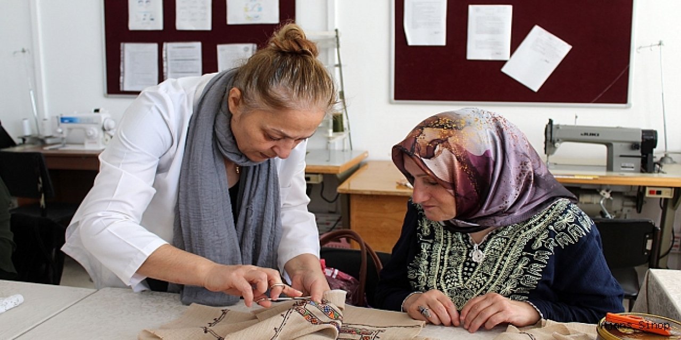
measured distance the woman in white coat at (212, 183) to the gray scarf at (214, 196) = 0.03 meters
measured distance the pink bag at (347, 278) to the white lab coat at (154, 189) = 0.54 meters
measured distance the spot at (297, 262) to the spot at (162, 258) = 0.36 meters
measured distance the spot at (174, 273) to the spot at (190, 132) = 0.35 meters
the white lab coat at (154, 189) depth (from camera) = 1.84 meters
